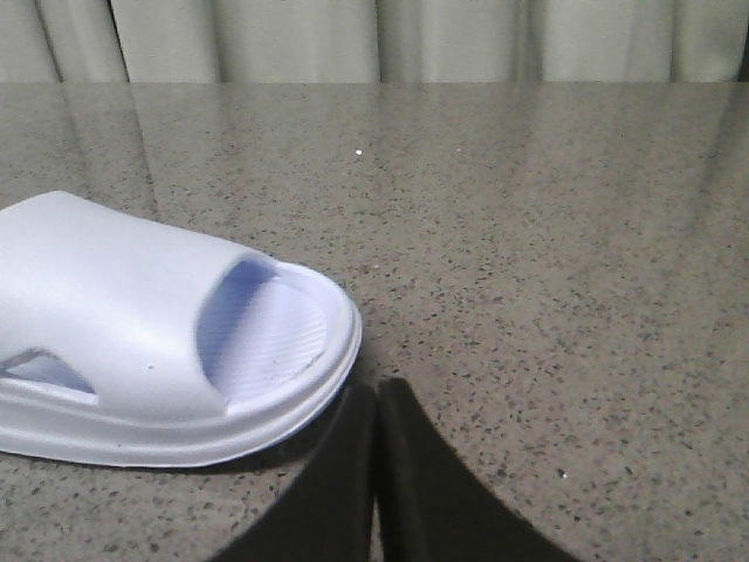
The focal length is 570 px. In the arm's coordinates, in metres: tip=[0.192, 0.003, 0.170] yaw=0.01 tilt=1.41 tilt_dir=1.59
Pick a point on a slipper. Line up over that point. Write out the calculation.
Slipper: pixel (151, 338)
Going straight down, the gripper lands: below the picture
Offset right in the picture ≈ -0.067 m
Offset up in the picture ≈ 0.052 m
Picture right, in the arm's axes = (cos(yaw), sin(yaw)) = (cos(0.01), sin(0.01)) = (1.000, 0.010)
Picture up, in the arm's axes = (-sin(yaw), cos(yaw)) = (-0.010, 1.000)
Move = offset right × picture right + offset up × picture up = -0.067 × (1.000, 0.010) + 0.052 × (-0.010, 1.000) = (-0.068, 0.051) m
Target = tip + move = (0.192, 0.003) + (-0.068, 0.051) = (0.124, 0.054) m
Length of the move = √((-0.068)² + 0.051²) = 0.085 m
Already lined up (within 0.02 m)? 0.085 ≥ 0.02, so no
